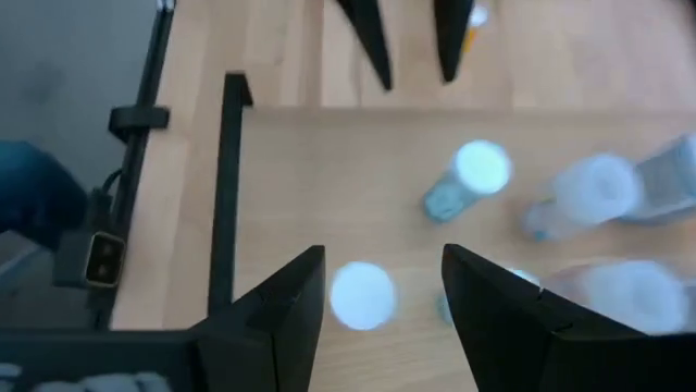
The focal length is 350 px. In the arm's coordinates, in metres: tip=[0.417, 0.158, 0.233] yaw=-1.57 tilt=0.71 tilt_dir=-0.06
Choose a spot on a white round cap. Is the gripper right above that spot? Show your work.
White round cap: at (363, 290)
Spot straight below the gripper: (372, 273)
Offset right in the image ≈ -0.003 m
Offset up in the image ≈ -0.007 m
Image right, in the arm's axes = (cos(yaw), sin(yaw)) = (cos(-1.57), sin(-1.57)) = (0.001, -1.000)
Image up, in the arm's axes = (-sin(yaw), cos(yaw)) = (1.000, 0.001)
Move = offset right × image right + offset up × image up = -0.003 × (0.001, -1.000) + (-0.007) × (1.000, 0.001) = (-0.007, 0.003) m
Target = tip + move = (0.417, 0.158) + (-0.007, 0.003) = (0.410, 0.161) m
Distance to move = √((-0.007)² + 0.003²) = 0.008 m
Lined up (within 0.02 m)? 0.008 < 0.02, so yes
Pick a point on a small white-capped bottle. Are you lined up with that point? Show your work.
Small white-capped bottle: at (476, 175)
Spot straight below the gripper: (372, 273)
Offset right in the image ≈ 0.051 m
Offset up in the image ≈ 0.046 m
Image right, in the arm's axes = (cos(yaw), sin(yaw)) = (cos(-1.57), sin(-1.57)) = (0.001, -1.000)
Image up, in the arm's axes = (-sin(yaw), cos(yaw)) = (1.000, 0.001)
Move = offset right × image right + offset up × image up = 0.051 × (0.001, -1.000) + 0.046 × (1.000, 0.001) = (0.046, -0.051) m
Target = tip + move = (0.417, 0.158) + (0.046, -0.051) = (0.463, 0.107) m
Distance to move = √(0.046² + (-0.051)²) = 0.069 m
Lined up (within 0.02 m)? 0.069 ≥ 0.02, so no
